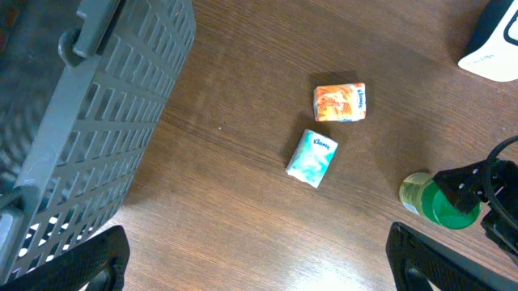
Suppose a half-photo thumbnail must exclude the white barcode scanner located at [490, 60]. Which half, left or right, should it show?
Answer:
left
Suppose this picture is shown in an ordinary, unmirrored preview. Does the orange pack located at [341, 99] appear on the right or left side of the white barcode scanner located at [490, 60]?
Answer:
left
Because of the orange pack located at [341, 99], which side of the frame is the safe lane, right or left?
Answer:
left
